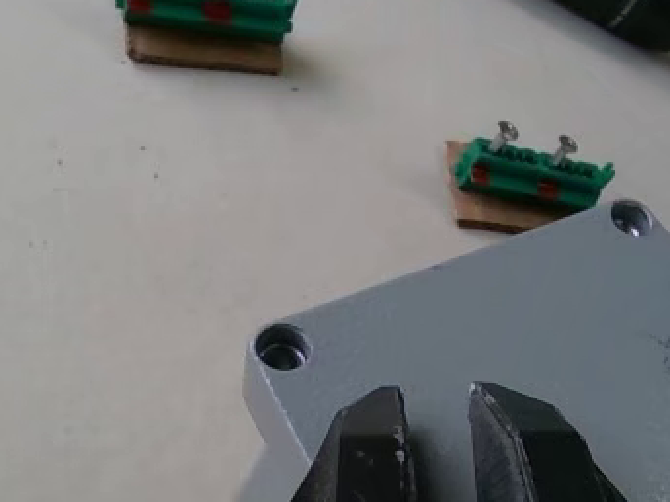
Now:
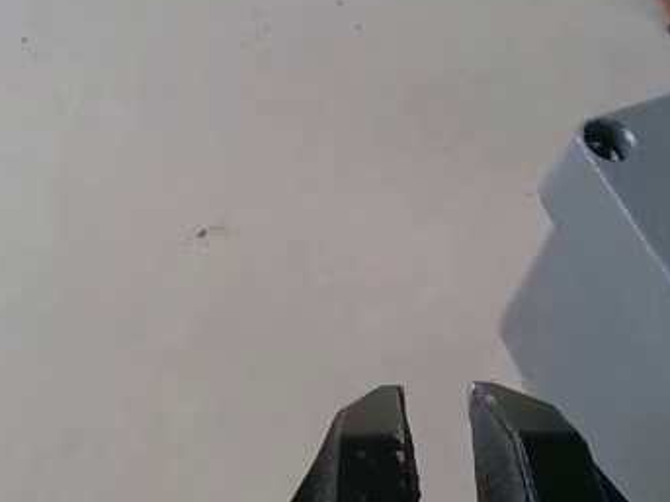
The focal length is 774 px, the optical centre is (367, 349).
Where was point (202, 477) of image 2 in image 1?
out of view
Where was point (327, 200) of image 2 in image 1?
[86, 353]
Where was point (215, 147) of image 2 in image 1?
out of view
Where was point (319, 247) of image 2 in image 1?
[67, 402]
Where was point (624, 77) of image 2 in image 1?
[408, 262]
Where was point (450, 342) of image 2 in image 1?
out of view
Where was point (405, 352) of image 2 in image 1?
out of view
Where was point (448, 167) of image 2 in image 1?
[219, 332]
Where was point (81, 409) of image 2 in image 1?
out of view
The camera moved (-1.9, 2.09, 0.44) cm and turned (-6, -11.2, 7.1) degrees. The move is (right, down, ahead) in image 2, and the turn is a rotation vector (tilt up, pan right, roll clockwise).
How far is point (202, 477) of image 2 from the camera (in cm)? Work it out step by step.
Same point in image 1: out of view, so can't triangulate
Estimated depth ~ 14.0 cm
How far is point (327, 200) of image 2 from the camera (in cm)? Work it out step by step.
Same point in image 1: (86, 353)
Lens distortion: small
With the camera's turn undone = (86, 353) rotated by (6, 11.2, -7.1) degrees = (245, 298)
Disparity in y = 298 - 200 = 98 px
Pixels from centre = 298 - 349 = -51 px
Depth = (focal length * move down - pixels from centre * move ahead) / disparity = (774 * 2.09 - (-51) * 0.44) / 98 = (1617.66 - (-22.44)) / 98 = 1640.1 / 98 = 16.7 cm
